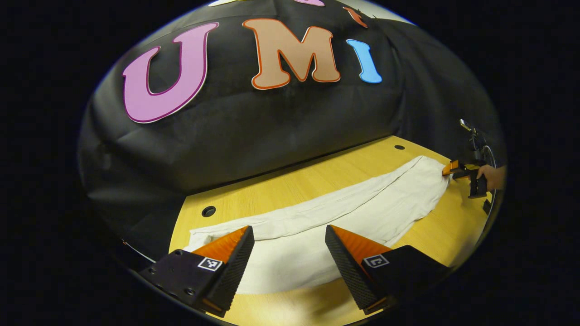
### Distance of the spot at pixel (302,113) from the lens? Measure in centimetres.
Roughly 43.2 centimetres from the viewpoint.

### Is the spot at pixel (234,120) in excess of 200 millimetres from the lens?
Yes

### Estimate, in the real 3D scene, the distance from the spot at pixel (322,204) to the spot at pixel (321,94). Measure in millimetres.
About 387 millimetres, straight-line.

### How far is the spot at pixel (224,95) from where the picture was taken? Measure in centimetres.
Looks like 29.5 centimetres.

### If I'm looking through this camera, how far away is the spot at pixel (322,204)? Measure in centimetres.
Approximately 34.7 centimetres.

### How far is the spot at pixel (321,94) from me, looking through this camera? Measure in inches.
Depth: 16.5 inches.

